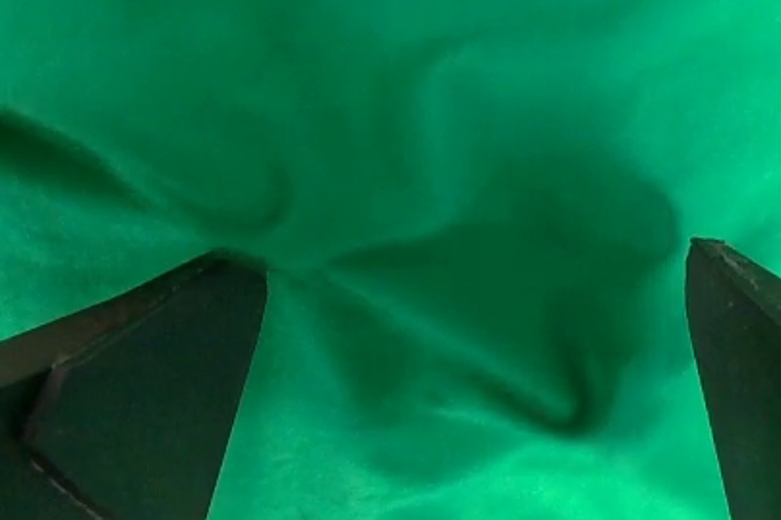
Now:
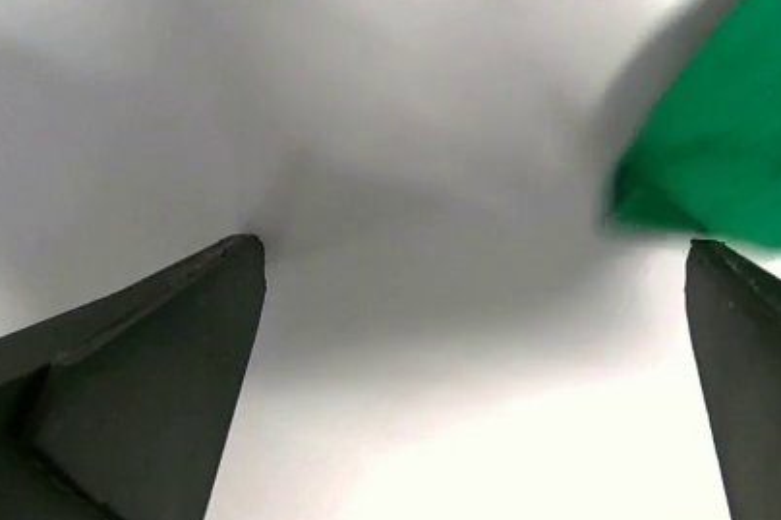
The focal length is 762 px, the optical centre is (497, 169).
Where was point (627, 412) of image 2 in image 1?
out of view
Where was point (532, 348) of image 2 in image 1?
out of view
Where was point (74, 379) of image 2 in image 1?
on the gripper
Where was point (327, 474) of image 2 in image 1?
out of view
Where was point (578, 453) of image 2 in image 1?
out of view
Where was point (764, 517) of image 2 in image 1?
on the gripper
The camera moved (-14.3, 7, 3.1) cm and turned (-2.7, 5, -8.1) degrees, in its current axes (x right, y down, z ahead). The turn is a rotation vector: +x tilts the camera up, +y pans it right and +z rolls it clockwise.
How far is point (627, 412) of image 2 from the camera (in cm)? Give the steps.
Same point in image 1: out of view, so can't triangulate
Depth ≈ 19.8 cm
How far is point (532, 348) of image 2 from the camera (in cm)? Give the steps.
Same point in image 1: out of view, so can't triangulate
Depth ≈ 17.8 cm
